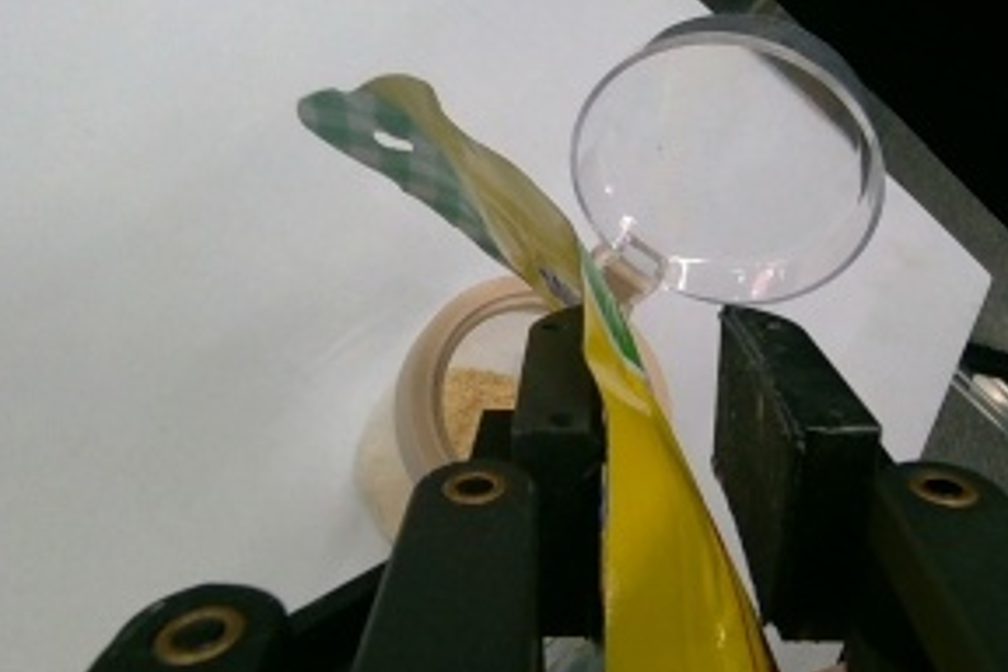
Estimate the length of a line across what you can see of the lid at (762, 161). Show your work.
Physical size ≈ 7.6 cm
Edge pixels: (572, 161), (883, 161)
Size in the image = 883 − 572 = 311 px
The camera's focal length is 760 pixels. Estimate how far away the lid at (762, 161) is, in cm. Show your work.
Depth = focal length × physical size / size in the image = 760 × 7.6 / 311 = 18.6 cm
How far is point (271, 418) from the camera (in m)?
0.27
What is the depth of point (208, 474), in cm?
25.6
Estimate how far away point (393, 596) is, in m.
0.06
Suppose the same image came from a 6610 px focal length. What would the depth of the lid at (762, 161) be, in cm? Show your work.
Depth = focal length × physical size / size in the image = 6610 × 7.6 / 311 = 161.5 cm
